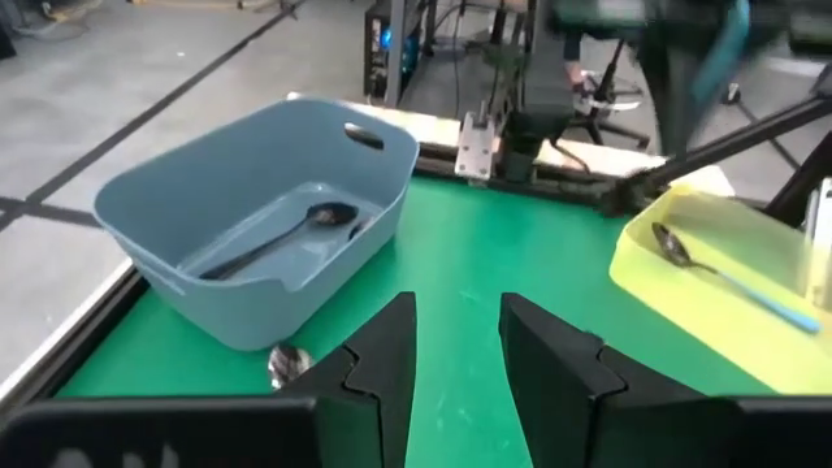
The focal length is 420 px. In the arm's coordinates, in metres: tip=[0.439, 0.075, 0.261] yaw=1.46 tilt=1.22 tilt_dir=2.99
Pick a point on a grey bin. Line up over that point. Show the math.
Grey bin: pixel (170, 241)
Going straight down, the gripper lands: below the image
Gap right in the image: about -0.235 m
Gap up in the image: about 0.238 m
Image right, in the arm's axes = (cos(yaw), sin(yaw)) = (cos(1.46), sin(1.46)) = (0.111, 0.994)
Image up, in the arm's axes = (-sin(yaw), cos(yaw)) = (-0.994, 0.111)
Move = gap right * image right + gap up * image up = -0.235 * (0.111, 0.994) + 0.238 * (-0.994, 0.111) = (-0.263, -0.207) m
New position = tip + move = (0.439, 0.075) + (-0.263, -0.207) = (0.176, -0.132) m
Distance to move = sqrt((-0.263)^2 + (-0.207)^2) = 0.335 m
Lined up to begin with (within 0.02 m)? 0.335 >= 0.02, so no
